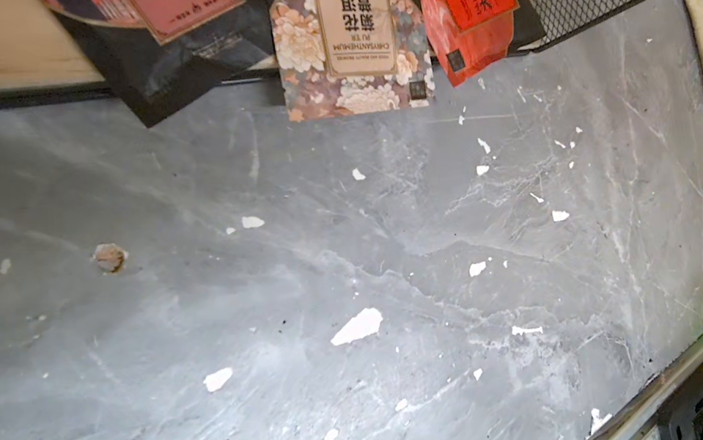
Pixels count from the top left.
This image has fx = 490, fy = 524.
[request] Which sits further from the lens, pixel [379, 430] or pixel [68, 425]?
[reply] Pixel [379, 430].
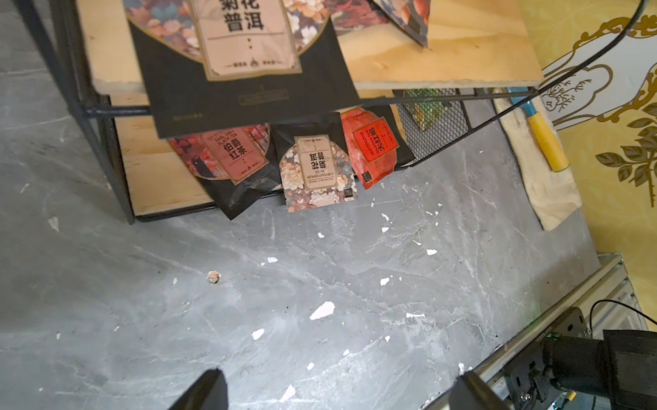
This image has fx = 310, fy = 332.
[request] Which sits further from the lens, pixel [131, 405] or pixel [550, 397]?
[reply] Pixel [550, 397].
